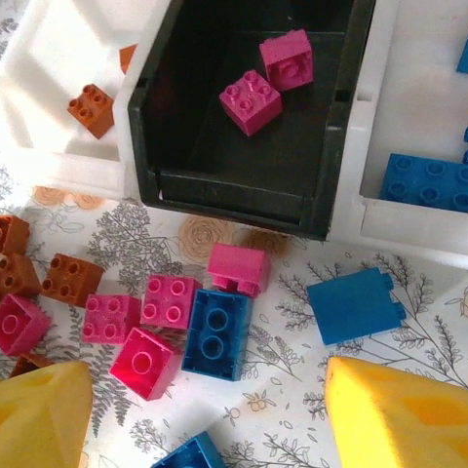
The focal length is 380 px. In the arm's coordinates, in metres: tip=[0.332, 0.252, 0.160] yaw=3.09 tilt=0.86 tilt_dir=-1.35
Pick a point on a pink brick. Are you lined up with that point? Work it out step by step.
Pink brick: at (143, 363)
Going straight down, the gripper lands at: (281, 382)
Offset right in the picture ≈ -0.079 m
Offset up in the picture ≈ 0.012 m
Picture right, in the arm's axes = (cos(yaw), sin(yaw)) = (cos(3.09), sin(3.09)) = (-0.999, 0.052)
Picture up, in the arm's axes = (-sin(yaw), cos(yaw)) = (-0.052, -0.999)
Move = offset right × picture right + offset up × picture up = -0.079 × (-0.999, 0.052) + 0.012 × (-0.052, -0.999) = (0.078, -0.016) m
New position = tip + move = (0.332, 0.252) + (0.078, -0.016) = (0.410, 0.236) m
Distance to move = √(0.078² + (-0.016)²) = 0.080 m
Lined up (within 0.02 m)? 0.080 ≥ 0.02, so no
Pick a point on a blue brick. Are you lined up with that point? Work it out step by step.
Blue brick: at (217, 333)
Going straight down, the gripper lands at: (281, 382)
Offset right in the picture ≈ -0.033 m
Offset up in the picture ≈ 0.027 m
Picture right, in the arm's axes = (cos(yaw), sin(yaw)) = (cos(3.09), sin(3.09)) = (-0.999, 0.052)
Picture up, in the arm's axes = (-sin(yaw), cos(yaw)) = (-0.052, -0.999)
Move = offset right × picture right + offset up × picture up = -0.033 × (-0.999, 0.052) + 0.027 × (-0.052, -0.999) = (0.032, -0.029) m
New position = tip + move = (0.332, 0.252) + (0.032, -0.029) = (0.364, 0.223) m
Distance to move = √(0.032² + (-0.029)²) = 0.043 m
Lined up (within 0.02 m)? 0.043 ≥ 0.02, so no
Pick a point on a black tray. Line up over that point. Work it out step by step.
Black tray: at (181, 146)
Going straight down, the gripper lands at: (281, 382)
Offset right in the picture ≈ -0.052 m
Offset up in the picture ≈ 0.155 m
Picture right, in the arm's axes = (cos(yaw), sin(yaw)) = (cos(3.09), sin(3.09)) = (-0.999, 0.052)
Picture up, in the arm's axes = (-sin(yaw), cos(yaw)) = (-0.052, -0.999)
Move = offset right × picture right + offset up × picture up = -0.052 × (-0.999, 0.052) + 0.155 × (-0.052, -0.999) = (0.044, -0.158) m
New position = tip + move = (0.332, 0.252) + (0.044, -0.158) = (0.376, 0.094) m
Distance to move = √(0.044² + (-0.158)²) = 0.164 m
Lined up before moving (within 0.02 m)? 0.164 ≥ 0.02, so no
